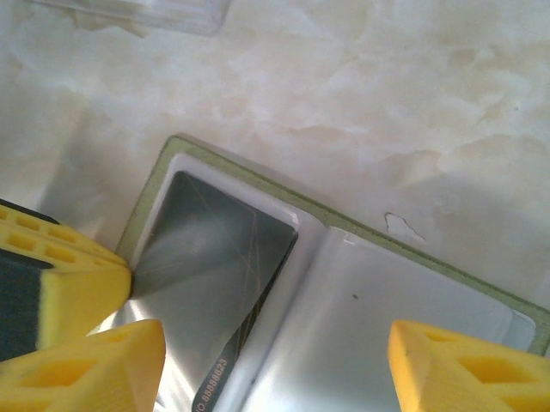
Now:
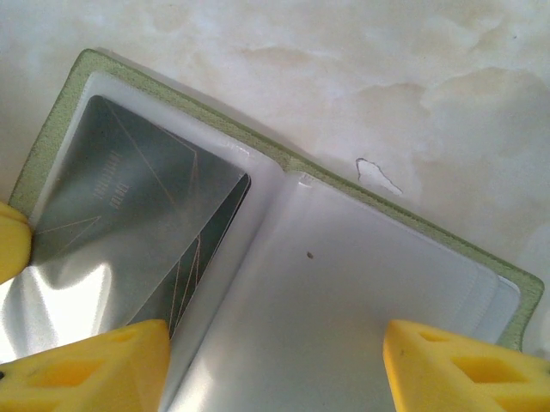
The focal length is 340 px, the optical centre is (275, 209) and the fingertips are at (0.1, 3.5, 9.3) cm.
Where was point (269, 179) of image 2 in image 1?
[313, 234]
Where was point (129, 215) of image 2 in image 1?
[205, 262]
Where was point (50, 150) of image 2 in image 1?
[145, 212]
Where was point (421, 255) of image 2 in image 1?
[442, 293]
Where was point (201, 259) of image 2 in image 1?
[261, 296]
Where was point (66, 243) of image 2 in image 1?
[157, 282]
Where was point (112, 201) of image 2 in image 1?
[192, 250]
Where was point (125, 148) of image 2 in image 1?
[202, 210]
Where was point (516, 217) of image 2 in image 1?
[528, 259]
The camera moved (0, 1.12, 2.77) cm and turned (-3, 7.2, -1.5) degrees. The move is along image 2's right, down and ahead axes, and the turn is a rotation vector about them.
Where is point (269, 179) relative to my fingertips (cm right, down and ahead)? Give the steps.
Same point in image 1: (313, 234)
Lens distortion: small
With the camera's turn undone = (313, 234) rotated by (3, -7.2, 1.5) degrees = (270, 216)
Shift in y = 216 - 179 = 37 px
Pixels from centre = 216 - 209 = 7 px
Depth = (focal length · move down - pixels from centre · move ahead) / shift = (340 · 1.12 - 7 · 2.77) / 37 = (380.8 - 19.39) / 37 = 361.41 / 37 = 9.8 cm
Right of the camera = (x - centre x) · depth / focal length = (269 - 275) · 9.8 / 340 = -0.2 cm
Down from the camera = (y - centre y) · depth / focal length = (179 - 209) · 9.8 / 340 = -0.9 cm
Offset = (right, down, depth) - fingertips = (-0.2, -0.9, 9.8) - (0.1, 3.5, 9.3) = (-0.3, -4.4, 0.5) cm
Between the fingers? no
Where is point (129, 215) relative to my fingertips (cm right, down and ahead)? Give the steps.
Same point in image 1: (205, 262)
Lens distortion: small
With the camera's turn undone = (205, 262) rotated by (3, -7.2, 1.5) degrees = (158, 243)
Shift in x = 158 - 129 = 29 px
Pixels from centre = 158 - 275 = -117 px
Depth = (focal length · move right - pixels from centre · move ahead) / shift = (340 · 0 - (-117) · 2.77) / 29 = (0 - (-324.09)) / 29 = 324.09 / 29 = 11.2 cm
Right of the camera = (x - centre x) · depth / focal length = (129 - 275) · 11.2 / 340 = -4.8 cm
Down from the camera = (y - centre y) · depth / focal length = (215 - 209) · 11.2 / 340 = 0.2 cm
Offset = (right, down, depth) - fingertips = (-4.8, 0.2, 11.2) - (0.1, 3.5, 9.3) = (-4.9, -3.3, 1.9) cm
Between the fingers? no
